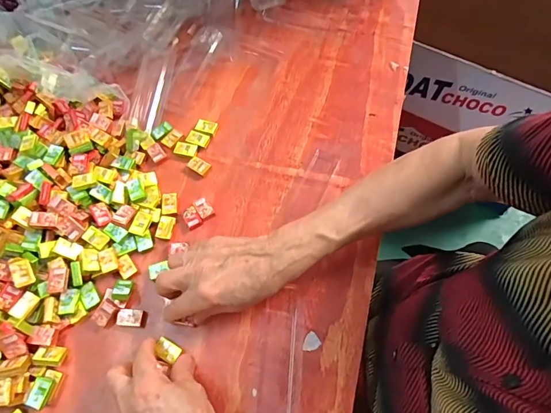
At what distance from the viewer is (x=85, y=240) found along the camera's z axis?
1.373ft

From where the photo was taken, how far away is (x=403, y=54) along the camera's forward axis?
535 mm

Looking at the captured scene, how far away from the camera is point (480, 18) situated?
1.053 metres

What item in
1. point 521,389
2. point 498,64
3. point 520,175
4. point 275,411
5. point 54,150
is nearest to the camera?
point 521,389

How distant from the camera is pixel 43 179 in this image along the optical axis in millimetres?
433

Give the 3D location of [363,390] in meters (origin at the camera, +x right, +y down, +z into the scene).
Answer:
(0.095, 0.199, 0.421)

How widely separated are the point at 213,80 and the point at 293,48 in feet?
0.399

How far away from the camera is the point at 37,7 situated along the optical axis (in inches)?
21.22

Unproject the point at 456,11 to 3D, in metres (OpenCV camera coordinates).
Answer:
(0.487, -0.526, 1.050)

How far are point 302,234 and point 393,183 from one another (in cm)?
9.6

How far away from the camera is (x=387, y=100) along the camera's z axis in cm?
50.2

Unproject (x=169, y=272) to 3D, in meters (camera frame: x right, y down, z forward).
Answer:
(-0.097, 0.060, 0.357)

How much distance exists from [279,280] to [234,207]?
128 mm

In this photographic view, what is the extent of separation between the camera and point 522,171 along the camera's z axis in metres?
0.290

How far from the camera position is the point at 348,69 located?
1.751ft

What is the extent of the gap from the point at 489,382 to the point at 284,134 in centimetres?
33.2

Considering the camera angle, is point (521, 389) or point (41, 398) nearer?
point (521, 389)

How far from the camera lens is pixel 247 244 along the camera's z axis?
36.1 cm

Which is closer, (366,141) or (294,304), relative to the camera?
(294,304)

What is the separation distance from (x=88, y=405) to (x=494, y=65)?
129.8cm

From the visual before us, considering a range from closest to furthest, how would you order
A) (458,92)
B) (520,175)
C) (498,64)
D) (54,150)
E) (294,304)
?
(520,175) < (294,304) < (54,150) < (458,92) < (498,64)

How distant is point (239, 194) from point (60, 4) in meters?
0.373

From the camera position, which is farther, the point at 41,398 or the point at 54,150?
the point at 54,150
